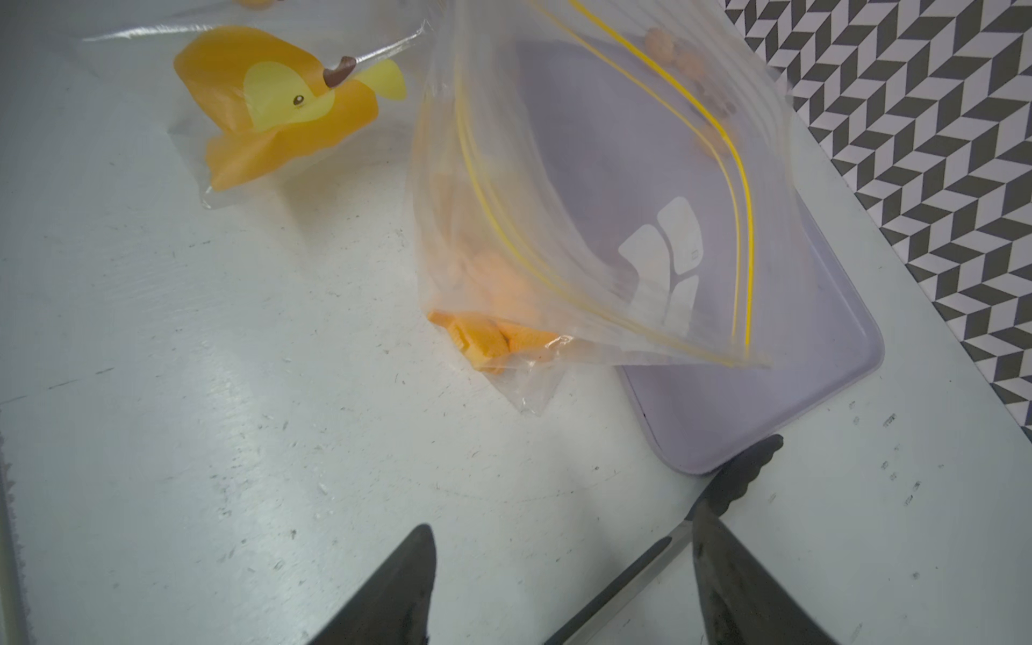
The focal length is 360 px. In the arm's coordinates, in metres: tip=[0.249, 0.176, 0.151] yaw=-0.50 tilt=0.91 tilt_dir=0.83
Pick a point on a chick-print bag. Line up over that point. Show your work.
Chick-print bag: pixel (280, 106)
Where the gripper would land: (458, 515)
Offset right in the picture ≈ -0.133 m
Offset up in the picture ≈ 0.210 m
Picture right, in the arm's axes = (cos(yaw), sin(yaw)) = (cos(-0.50), sin(-0.50)) = (0.878, -0.479)
Picture up, in the arm's axes = (-sin(yaw), cos(yaw)) = (0.479, 0.878)
Move = offset right · picture right + offset up · picture up = -0.133 · (0.878, -0.479) + 0.210 · (0.479, 0.878) = (-0.016, 0.248) m
Target = tip + move = (0.249, 0.176) + (-0.016, 0.248) = (0.233, 0.424) m
Length of the move = √((-0.016)² + 0.248²) = 0.249 m
Lined up already (within 0.02 m)? 0.249 ≥ 0.02, so no
